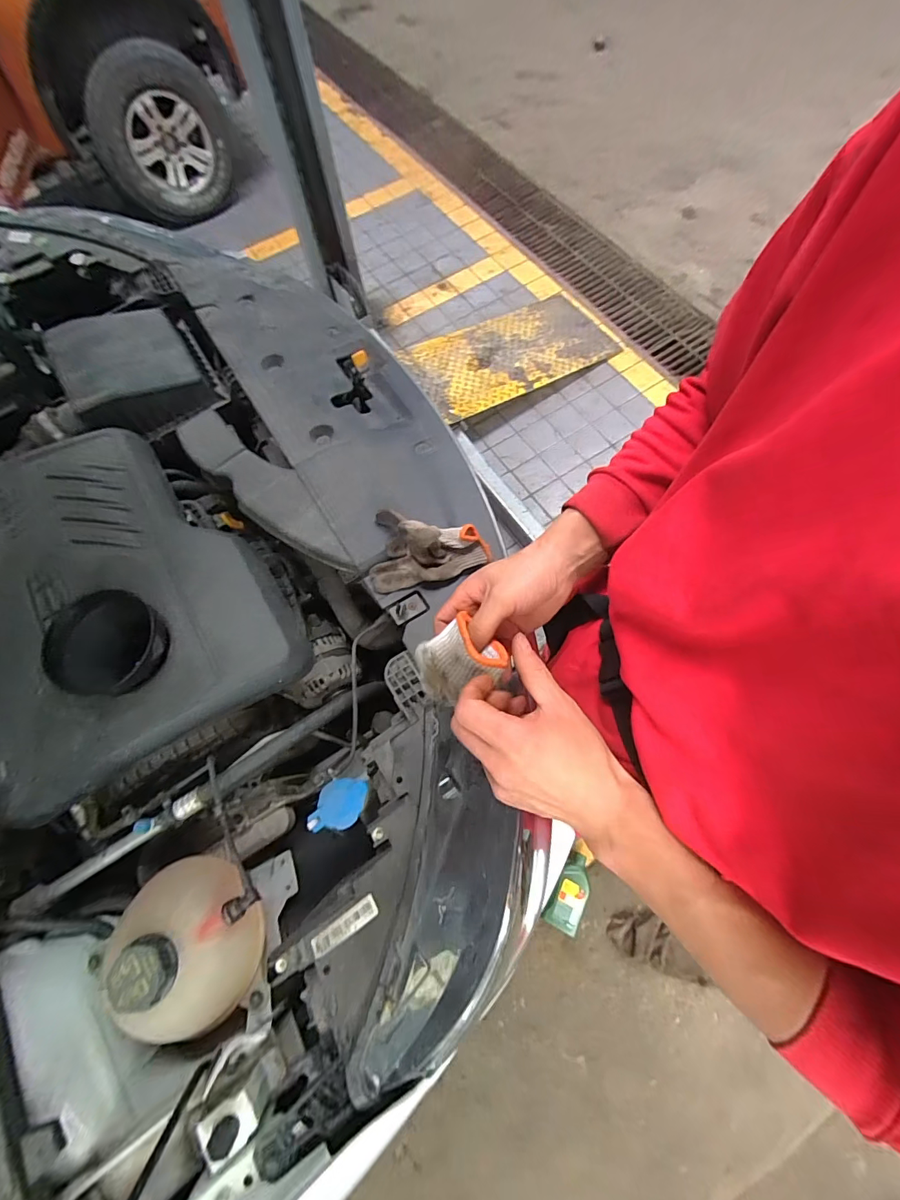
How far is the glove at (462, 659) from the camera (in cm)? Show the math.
Edges: (429, 698), (500, 643)
Real size ≈ 8.3 cm
Apparent size = √((500 − 429)² + (698 − 643)²) = 90 px
Focal length ≈ 430 px
Depth = focal length × real size ÷ apparent size = 430 × 8.3 ÷ 90 = 39.7 cm
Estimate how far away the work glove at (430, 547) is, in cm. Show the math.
Edges: (374, 565), (483, 565)
Real size ≈ 15.2 cm
Apparent size = 483 − 374 = 109 px
Depth = focal length × real size ÷ apparent size = 430 × 15.2 ÷ 109 = 60.0 cm
